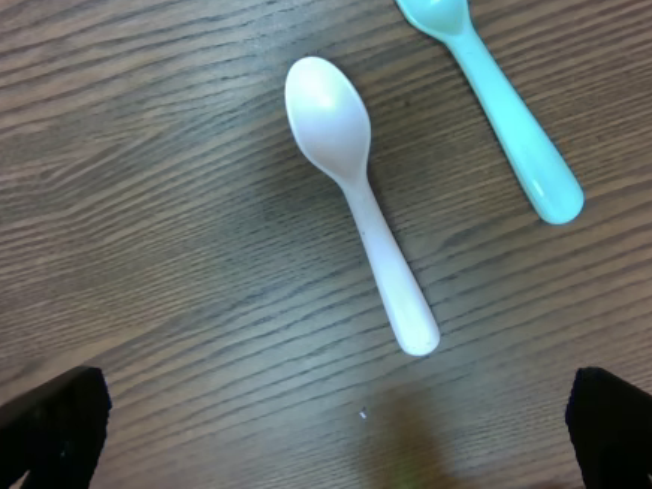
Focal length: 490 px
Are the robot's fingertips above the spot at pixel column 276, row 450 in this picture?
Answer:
Yes.
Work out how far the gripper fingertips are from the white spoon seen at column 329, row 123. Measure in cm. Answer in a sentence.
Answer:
From the end effector fingertips to the white spoon it is 13.1 centimetres.
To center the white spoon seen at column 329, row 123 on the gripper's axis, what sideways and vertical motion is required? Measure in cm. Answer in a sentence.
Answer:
The in-plane displacement from the gripper axis to the white spoon seen at column 329, row 123 amounts to 0.1 centimetres left and 2.3 centimetres up.
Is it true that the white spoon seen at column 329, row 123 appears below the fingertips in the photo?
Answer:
No.
